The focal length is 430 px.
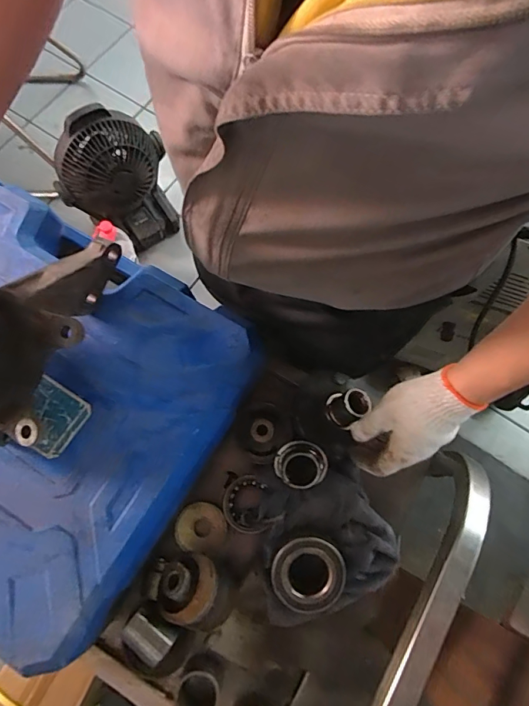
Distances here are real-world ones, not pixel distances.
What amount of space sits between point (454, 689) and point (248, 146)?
58.8 cm

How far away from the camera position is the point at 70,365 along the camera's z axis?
18.78 inches

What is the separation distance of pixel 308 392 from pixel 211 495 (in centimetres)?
19.0

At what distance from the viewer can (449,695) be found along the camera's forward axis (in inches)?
19.00

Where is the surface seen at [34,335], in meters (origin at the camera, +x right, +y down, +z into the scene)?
(-0.209, -0.016, 0.391)

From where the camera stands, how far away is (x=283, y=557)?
1.579ft

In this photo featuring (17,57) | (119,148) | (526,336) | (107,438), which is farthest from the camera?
(119,148)

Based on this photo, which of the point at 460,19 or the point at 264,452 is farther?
the point at 264,452

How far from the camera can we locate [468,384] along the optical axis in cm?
39.8

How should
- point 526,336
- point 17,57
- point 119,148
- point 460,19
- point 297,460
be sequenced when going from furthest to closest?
point 119,148 → point 297,460 → point 526,336 → point 17,57 → point 460,19

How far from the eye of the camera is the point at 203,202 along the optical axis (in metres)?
0.298

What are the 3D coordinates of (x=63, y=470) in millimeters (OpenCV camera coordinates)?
(-209, 122, 446)

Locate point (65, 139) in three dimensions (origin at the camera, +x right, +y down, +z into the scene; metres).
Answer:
(-0.532, -0.570, 1.148)

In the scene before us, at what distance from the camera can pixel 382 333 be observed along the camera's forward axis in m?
0.510

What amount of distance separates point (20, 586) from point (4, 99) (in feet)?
1.427

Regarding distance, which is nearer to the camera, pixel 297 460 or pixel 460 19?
pixel 460 19

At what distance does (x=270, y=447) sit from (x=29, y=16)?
1.480ft

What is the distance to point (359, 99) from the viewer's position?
5.98 inches

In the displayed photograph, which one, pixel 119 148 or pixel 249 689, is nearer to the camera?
pixel 249 689

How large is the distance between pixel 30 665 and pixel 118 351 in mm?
308

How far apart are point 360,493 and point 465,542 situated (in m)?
0.140

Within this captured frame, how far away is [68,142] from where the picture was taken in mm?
1152

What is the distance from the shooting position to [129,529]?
42.9 centimetres
